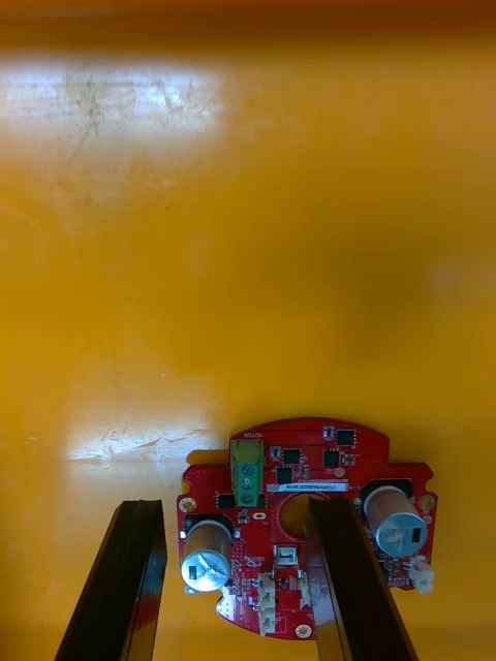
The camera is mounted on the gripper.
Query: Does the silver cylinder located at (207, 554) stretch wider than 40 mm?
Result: no
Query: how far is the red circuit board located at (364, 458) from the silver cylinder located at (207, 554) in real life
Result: Around 0.060 m, point to point.
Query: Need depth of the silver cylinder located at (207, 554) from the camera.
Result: About 0.130 m.
